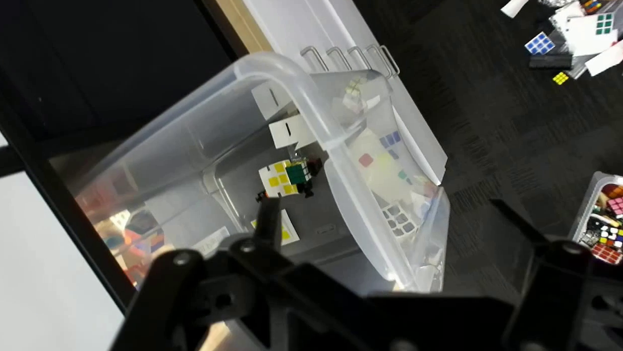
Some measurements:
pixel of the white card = <273, 177>
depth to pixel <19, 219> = 27.0 cm
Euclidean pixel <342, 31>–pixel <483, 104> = 63.7 cm
